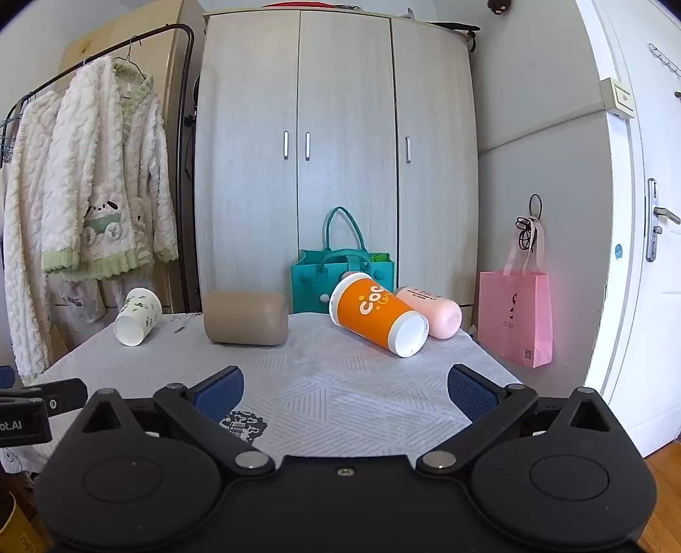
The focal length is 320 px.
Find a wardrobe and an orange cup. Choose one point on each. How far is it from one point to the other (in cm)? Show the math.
Wardrobe: at (322, 110), depth ≈ 95.7 cm
Orange cup: at (360, 306), depth ≈ 42.9 cm
Offset in the image plane ≈ 66.4 cm
Depth offset = 95.7 - 42.9 = 52.8 cm
Total distance = √(offset in the image plane² + depth offset²) = √(66.4² + 52.8²) = 84.8 cm
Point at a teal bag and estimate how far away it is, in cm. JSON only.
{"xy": [320, 269], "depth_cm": 88.2}
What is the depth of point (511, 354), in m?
0.877
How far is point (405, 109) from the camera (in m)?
1.006
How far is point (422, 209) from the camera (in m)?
1.112
